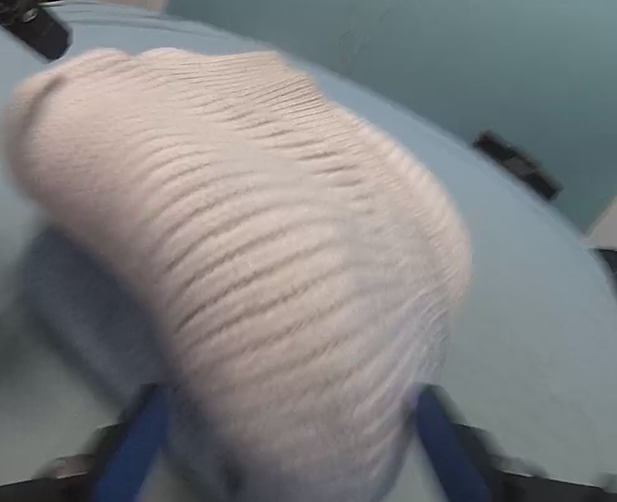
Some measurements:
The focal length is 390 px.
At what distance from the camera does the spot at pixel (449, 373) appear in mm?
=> Approximately 215 mm.
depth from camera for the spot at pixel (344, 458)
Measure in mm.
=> Approximately 86 mm.
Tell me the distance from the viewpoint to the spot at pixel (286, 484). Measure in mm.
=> Approximately 85 mm.
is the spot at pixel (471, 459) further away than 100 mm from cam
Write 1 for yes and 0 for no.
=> 0
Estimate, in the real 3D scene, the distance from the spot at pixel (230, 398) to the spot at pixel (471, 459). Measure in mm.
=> Approximately 57 mm.
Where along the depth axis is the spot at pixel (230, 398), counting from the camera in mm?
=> Approximately 84 mm.
